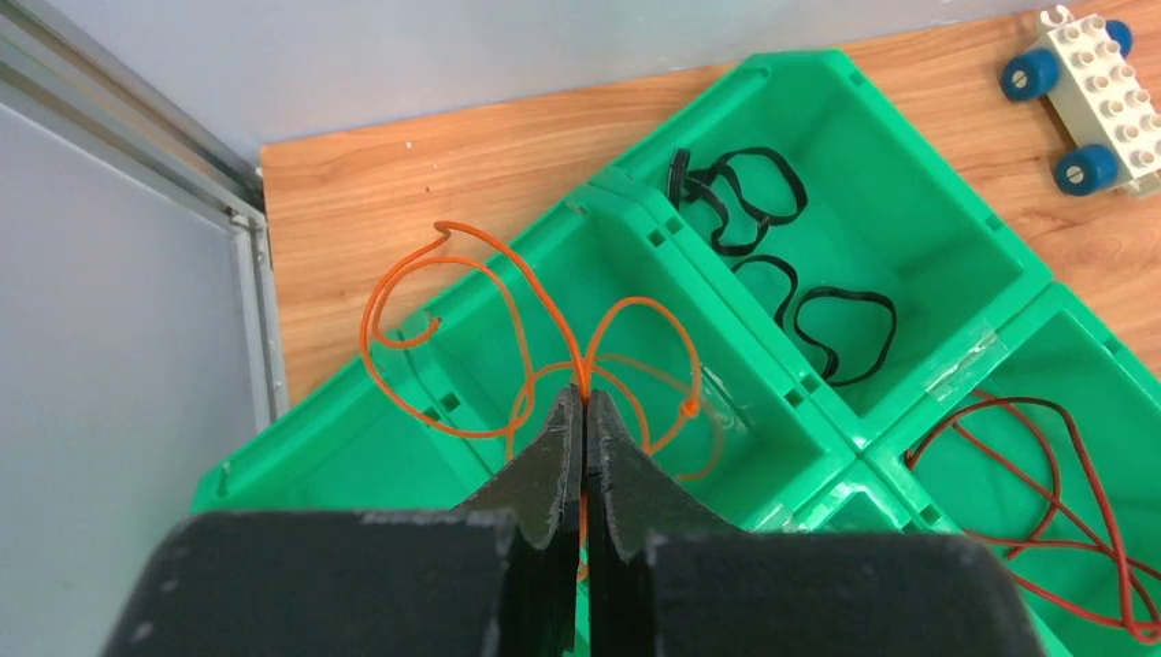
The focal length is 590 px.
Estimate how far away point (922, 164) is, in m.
0.27
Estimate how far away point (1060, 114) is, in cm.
34.2
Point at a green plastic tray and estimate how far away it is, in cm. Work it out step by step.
Pixel: (897, 233)
Opposite edges: (699, 100), (972, 373)
Span in pixels = sqrt((972 - 699)^2 + (373 - 100)^2) = 386 px
Physical span ≈ 18.6 cm
Distance from the camera = focal length * physical span / span in pixels = 590 * 18.6 / 386 = 28.4 cm
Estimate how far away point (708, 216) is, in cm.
33.6
